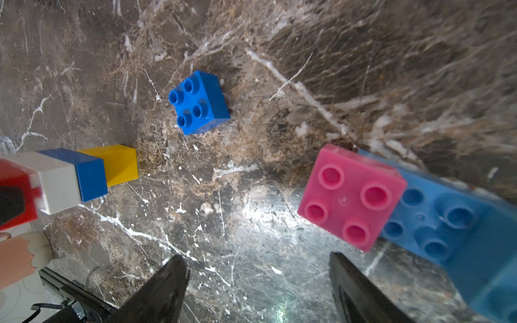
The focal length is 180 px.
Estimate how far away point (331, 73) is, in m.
0.101
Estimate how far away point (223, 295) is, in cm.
18.0
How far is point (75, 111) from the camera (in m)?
0.244
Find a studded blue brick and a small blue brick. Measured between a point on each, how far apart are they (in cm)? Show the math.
Studded blue brick: at (196, 98), depth: about 12.2 cm
Small blue brick: at (88, 164), depth: about 15.3 cm
Offset in the image plane: about 11.0 cm
Depth offset = 15.3 - 12.2 = 3.1 cm
Total distance = sqrt(offset in the image plane^2 + depth offset^2) = sqrt(11.0^2 + 3.1^2) = 11.4 cm
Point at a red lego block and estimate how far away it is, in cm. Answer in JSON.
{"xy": [354, 190], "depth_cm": 7.1}
